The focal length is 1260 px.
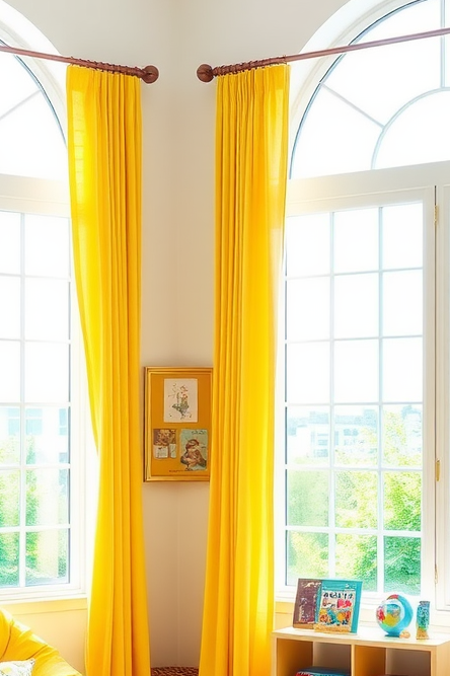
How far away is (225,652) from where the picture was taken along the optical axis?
5132mm

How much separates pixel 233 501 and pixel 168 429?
48cm

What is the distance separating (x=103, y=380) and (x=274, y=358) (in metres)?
0.71

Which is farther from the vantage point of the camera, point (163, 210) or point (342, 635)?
point (163, 210)

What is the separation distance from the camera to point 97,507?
5.14 m

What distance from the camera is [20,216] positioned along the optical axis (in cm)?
536

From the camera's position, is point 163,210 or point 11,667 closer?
point 11,667

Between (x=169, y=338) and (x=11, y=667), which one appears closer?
(x=11, y=667)

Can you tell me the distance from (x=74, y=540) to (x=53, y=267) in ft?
3.89

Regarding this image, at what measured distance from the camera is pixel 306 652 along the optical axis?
5128mm

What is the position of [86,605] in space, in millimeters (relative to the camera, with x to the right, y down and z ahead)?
(-591, 1144, 5296)

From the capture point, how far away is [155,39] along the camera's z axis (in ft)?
18.7

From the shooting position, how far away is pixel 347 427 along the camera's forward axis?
529cm

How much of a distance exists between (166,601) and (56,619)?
538 millimetres

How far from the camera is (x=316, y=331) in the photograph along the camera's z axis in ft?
17.8

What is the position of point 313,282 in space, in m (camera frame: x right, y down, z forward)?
(0.38, -0.24, 5.44)

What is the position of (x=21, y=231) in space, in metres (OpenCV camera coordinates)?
(-0.86, -0.45, 5.36)

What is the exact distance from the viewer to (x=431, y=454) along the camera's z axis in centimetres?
502

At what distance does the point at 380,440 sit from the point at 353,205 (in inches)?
38.8

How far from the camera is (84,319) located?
206 inches

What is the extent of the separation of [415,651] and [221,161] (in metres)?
2.17
